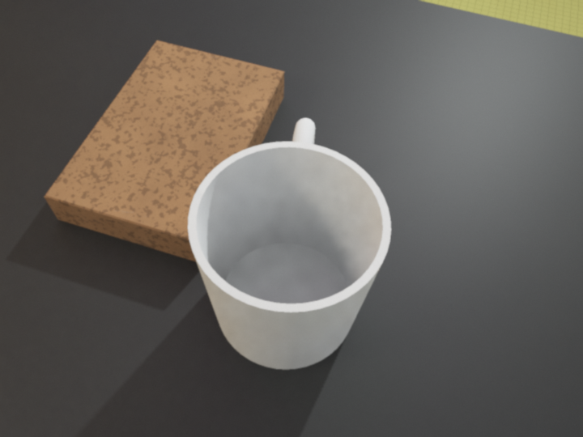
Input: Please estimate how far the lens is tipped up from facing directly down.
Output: 33 degrees.
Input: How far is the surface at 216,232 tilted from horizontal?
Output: 87 degrees.
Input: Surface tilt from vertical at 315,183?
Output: 3 degrees.
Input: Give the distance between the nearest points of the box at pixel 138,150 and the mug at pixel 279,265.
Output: 0.011 m.
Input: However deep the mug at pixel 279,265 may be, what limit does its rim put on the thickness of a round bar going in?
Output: 0.076 m.
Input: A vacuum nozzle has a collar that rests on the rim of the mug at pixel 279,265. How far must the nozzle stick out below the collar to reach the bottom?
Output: 0.077 m.
